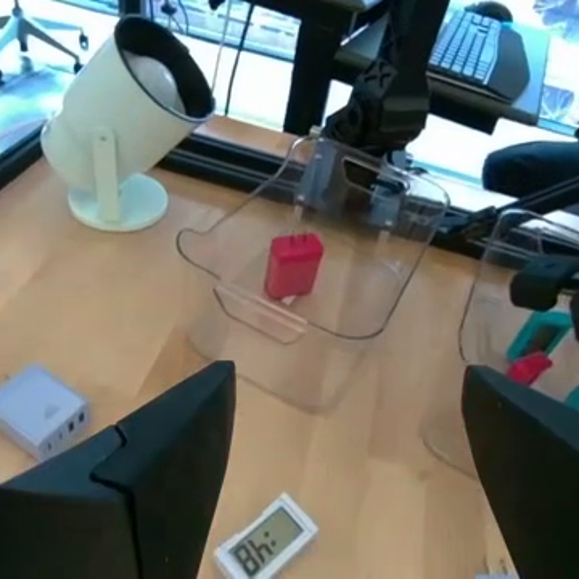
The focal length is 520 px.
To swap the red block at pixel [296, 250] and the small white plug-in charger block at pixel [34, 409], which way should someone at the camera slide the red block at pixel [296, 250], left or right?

Left.

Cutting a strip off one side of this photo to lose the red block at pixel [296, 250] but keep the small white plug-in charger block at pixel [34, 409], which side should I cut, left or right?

Right.

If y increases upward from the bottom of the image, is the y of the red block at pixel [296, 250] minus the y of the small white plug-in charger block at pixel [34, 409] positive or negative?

Positive.

